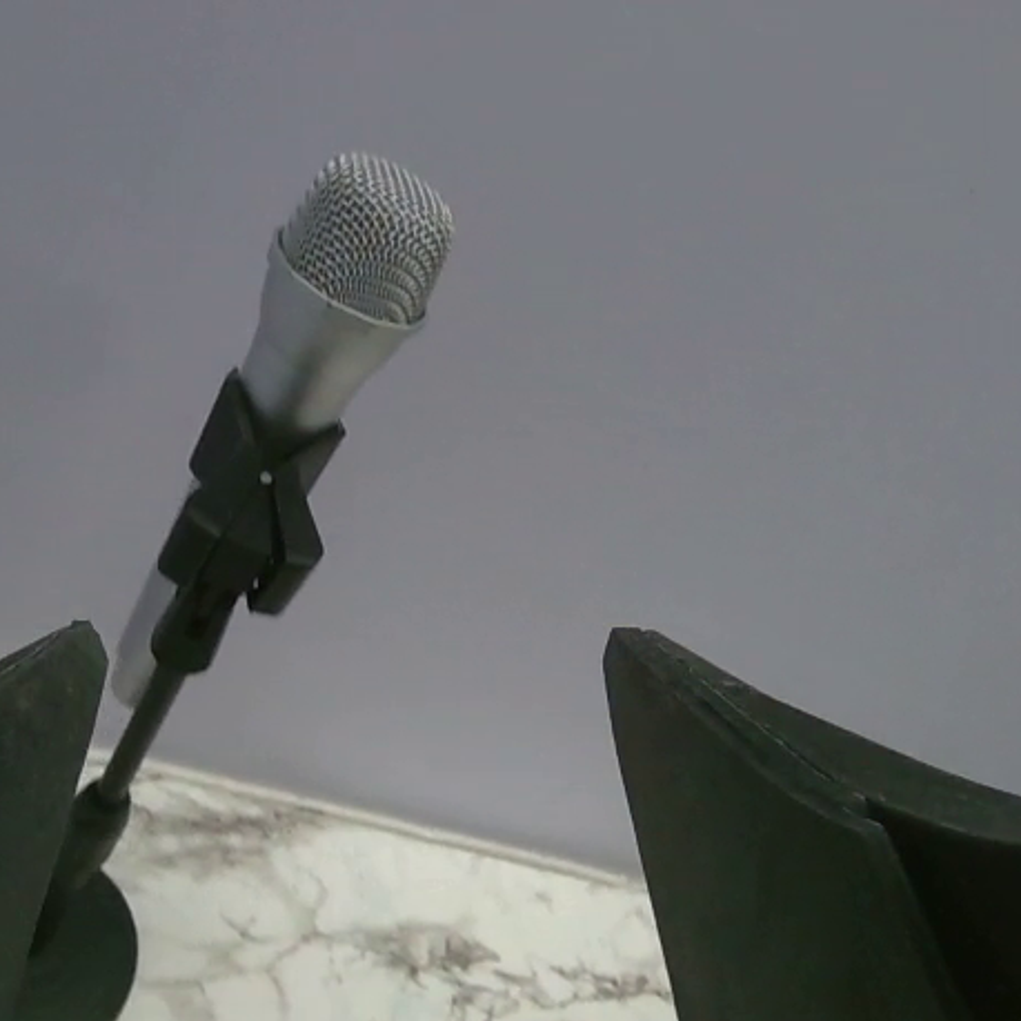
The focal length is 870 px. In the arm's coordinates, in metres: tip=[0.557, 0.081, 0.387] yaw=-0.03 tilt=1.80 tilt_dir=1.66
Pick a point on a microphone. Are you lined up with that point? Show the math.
Microphone: at (328, 301)
Spot straight below the gripper: below the picture
Error right in the picture ≈ -0.020 m
Error up in the picture ≈ 0.118 m
Picture right, in the arm's axes = (cos(yaw), sin(yaw)) = (cos(-0.03), sin(-0.03)) = (1.000, -0.030)
Picture up, in the arm's axes = (-sin(yaw), cos(yaw)) = (0.030, 1.000)
Move = error right · picture right + error up · picture up = -0.020 · (1.000, -0.030) + 0.118 · (0.030, 1.000) = (-0.016, 0.119) m
Target = tip + move = (0.557, 0.081) + (-0.016, 0.119) = (0.541, 0.200) m
Length of the move = √((-0.016)² + 0.119²) = 0.120 m
Lined up (within 0.02 m)? 0.120 ≥ 0.02, so no
